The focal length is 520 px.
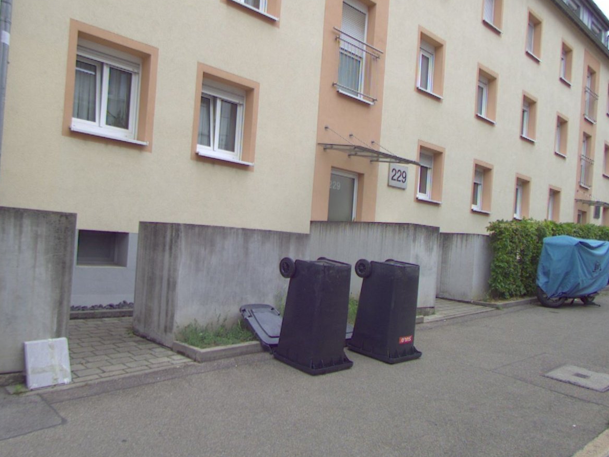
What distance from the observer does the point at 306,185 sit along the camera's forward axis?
10163 mm

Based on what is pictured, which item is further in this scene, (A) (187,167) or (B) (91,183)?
(A) (187,167)

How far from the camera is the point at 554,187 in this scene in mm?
20542

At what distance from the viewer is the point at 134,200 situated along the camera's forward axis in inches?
289

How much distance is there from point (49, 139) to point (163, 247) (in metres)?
2.42

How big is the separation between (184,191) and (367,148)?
3.60 meters

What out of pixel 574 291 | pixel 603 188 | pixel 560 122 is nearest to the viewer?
pixel 574 291

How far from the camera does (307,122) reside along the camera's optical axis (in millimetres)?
10085

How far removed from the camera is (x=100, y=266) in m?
6.95

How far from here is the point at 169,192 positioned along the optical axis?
7.82 metres

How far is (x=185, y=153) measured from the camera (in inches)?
315

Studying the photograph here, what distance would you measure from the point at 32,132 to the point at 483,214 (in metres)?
12.9

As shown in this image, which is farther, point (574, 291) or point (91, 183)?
point (574, 291)

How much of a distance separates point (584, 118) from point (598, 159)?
2.55 metres

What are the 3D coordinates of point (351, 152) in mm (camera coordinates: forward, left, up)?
(11029, -926, 1508)

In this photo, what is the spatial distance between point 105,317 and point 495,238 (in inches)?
297

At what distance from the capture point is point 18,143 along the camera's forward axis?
609cm

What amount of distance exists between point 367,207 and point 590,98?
16187mm

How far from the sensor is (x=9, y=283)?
374 centimetres

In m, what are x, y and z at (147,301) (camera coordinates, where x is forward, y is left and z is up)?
(5.59, 1.76, -0.78)

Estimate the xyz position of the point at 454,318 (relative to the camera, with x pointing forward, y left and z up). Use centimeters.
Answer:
(836, -226, -134)

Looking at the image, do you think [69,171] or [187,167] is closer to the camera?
[69,171]

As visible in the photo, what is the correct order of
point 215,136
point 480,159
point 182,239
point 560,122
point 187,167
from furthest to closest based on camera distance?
point 560,122
point 480,159
point 215,136
point 187,167
point 182,239
